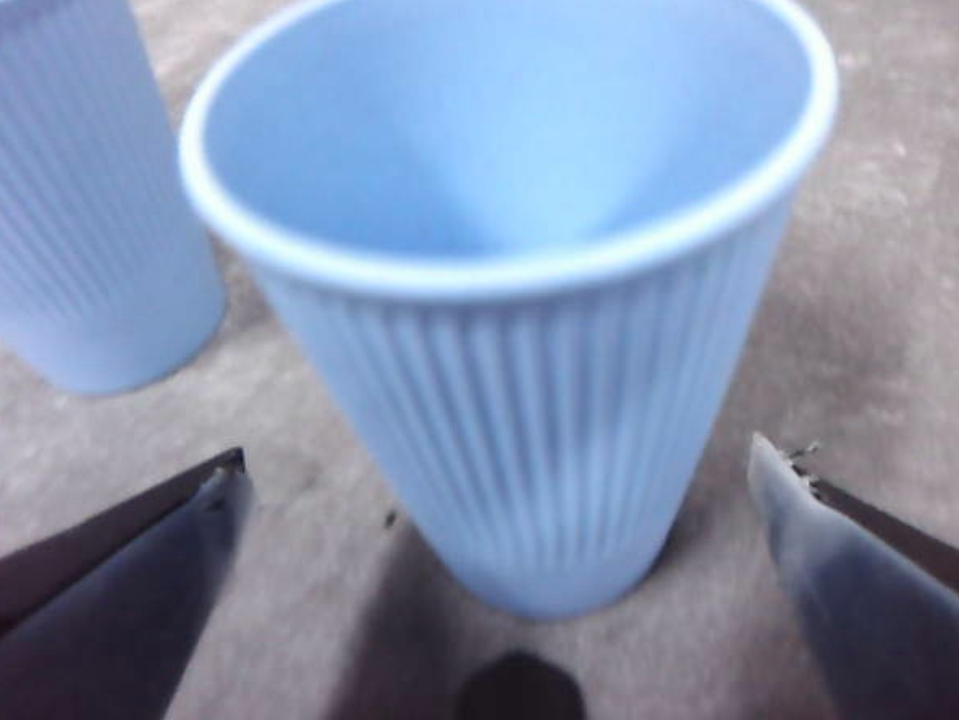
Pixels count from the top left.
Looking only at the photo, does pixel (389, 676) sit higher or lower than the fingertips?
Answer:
Lower.
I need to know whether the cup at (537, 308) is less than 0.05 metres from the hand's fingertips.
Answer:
No.
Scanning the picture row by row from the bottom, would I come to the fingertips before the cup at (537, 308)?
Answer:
Yes.
